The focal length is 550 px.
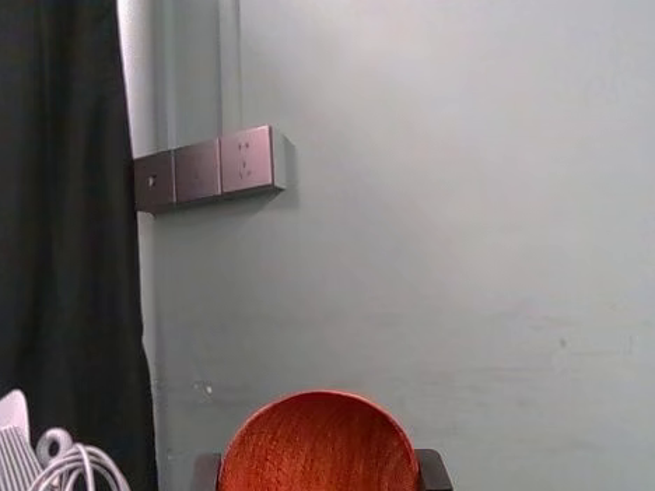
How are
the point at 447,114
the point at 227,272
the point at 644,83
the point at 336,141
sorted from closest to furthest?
the point at 644,83, the point at 447,114, the point at 336,141, the point at 227,272

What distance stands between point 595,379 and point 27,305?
29.08 inches

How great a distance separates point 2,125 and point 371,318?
58.7 centimetres

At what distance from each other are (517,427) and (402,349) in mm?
160

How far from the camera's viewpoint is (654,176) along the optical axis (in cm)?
61.3

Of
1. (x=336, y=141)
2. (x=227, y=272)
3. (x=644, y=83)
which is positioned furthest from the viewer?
(x=227, y=272)

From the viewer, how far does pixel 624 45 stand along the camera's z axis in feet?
2.081

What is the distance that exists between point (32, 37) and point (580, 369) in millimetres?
872

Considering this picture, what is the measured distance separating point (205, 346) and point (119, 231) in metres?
0.226

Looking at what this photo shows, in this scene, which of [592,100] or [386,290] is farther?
[386,290]

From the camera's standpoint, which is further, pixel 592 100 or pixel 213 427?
pixel 213 427

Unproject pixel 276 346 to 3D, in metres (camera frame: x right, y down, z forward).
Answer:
(-0.074, 0.146, 0.790)

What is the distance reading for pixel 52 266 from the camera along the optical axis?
0.790m

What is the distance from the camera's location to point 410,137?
72.7cm

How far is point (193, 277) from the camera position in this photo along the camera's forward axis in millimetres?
859

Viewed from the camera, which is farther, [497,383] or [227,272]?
[227,272]

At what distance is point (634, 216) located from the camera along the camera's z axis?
2.026 ft

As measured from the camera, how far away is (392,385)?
0.715m

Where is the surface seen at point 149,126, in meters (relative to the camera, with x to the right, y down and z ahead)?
(-0.299, -0.199, 0.908)

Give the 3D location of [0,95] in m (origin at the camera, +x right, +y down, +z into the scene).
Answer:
(-0.468, -0.216, 0.757)

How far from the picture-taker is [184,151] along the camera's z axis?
0.827 metres

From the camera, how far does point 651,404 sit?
59.9 centimetres

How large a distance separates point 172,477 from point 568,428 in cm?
58.9
